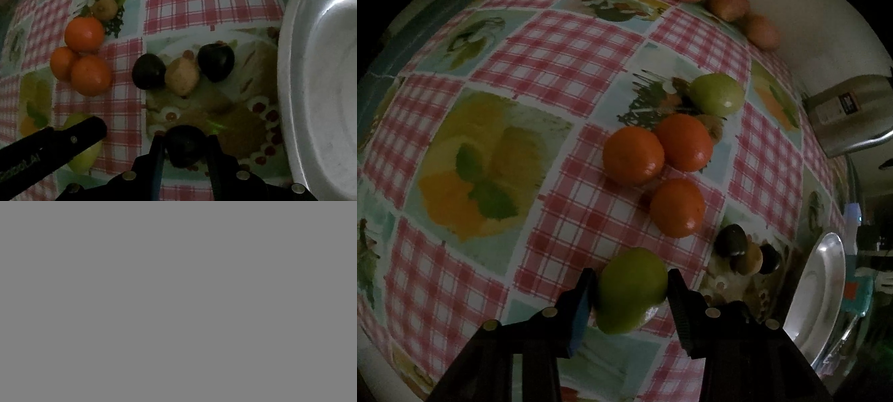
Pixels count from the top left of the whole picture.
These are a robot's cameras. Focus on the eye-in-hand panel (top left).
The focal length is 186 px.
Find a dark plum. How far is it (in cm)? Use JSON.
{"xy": [186, 144], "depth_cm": 10.9}
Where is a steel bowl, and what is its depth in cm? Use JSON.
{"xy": [299, 72], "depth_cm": 10.9}
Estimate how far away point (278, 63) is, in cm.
9.4
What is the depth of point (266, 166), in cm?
11.6
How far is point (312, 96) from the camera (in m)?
0.11
